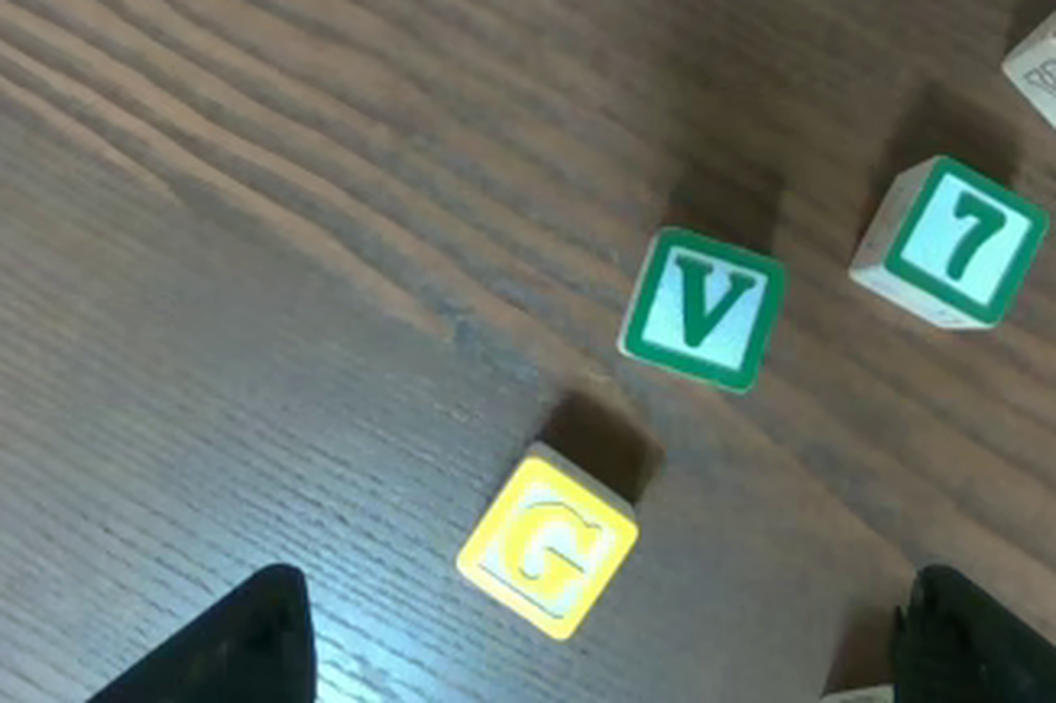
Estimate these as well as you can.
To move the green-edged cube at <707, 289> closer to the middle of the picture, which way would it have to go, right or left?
left
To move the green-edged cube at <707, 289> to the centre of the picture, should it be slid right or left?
left
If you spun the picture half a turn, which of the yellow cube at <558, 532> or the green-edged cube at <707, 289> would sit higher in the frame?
the yellow cube
